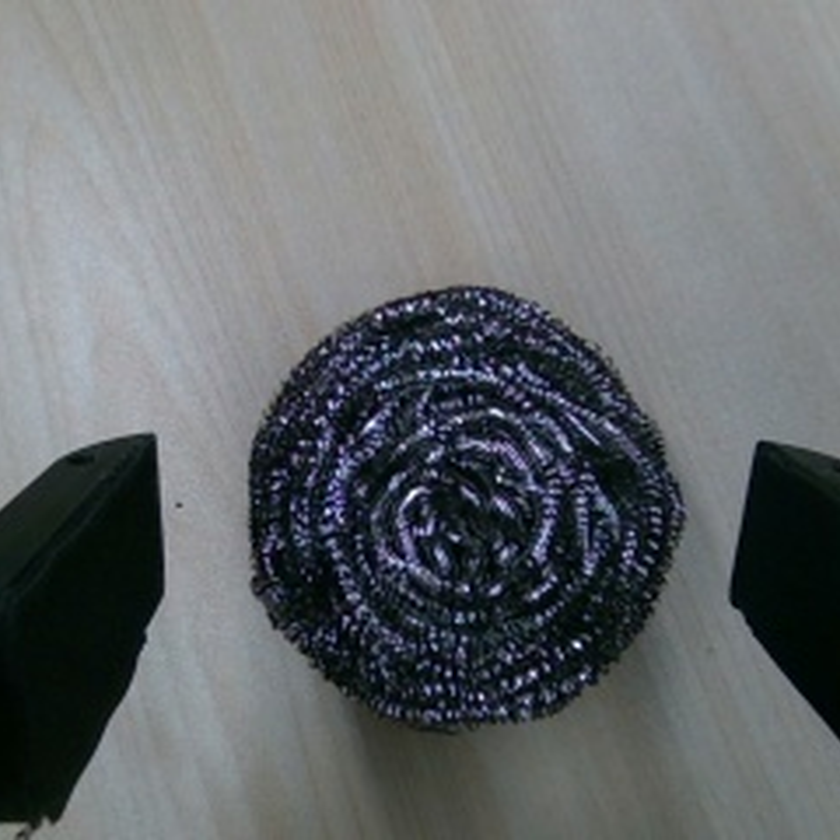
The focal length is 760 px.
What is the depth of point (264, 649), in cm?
13.4
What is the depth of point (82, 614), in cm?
7.5
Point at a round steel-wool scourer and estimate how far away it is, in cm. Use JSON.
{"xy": [470, 505], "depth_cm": 9.6}
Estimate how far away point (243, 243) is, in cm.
14.1
